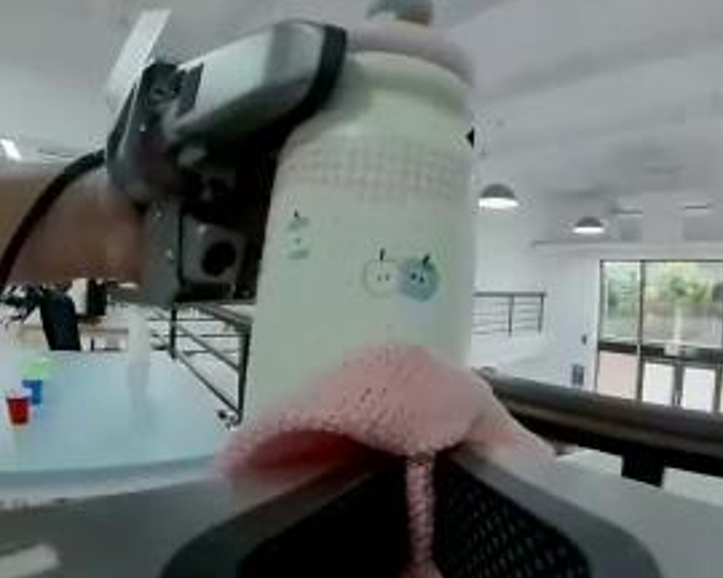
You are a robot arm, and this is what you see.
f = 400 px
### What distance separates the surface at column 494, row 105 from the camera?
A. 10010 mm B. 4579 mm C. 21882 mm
B. 4579 mm

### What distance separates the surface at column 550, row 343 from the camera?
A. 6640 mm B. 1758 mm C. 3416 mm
A. 6640 mm

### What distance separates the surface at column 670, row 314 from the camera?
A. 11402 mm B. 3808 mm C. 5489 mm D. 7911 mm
C. 5489 mm

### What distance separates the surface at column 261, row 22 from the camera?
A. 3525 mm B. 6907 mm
A. 3525 mm

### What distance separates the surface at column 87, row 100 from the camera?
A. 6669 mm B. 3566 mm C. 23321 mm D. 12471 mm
B. 3566 mm

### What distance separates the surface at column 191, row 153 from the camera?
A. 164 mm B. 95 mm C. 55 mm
A. 164 mm

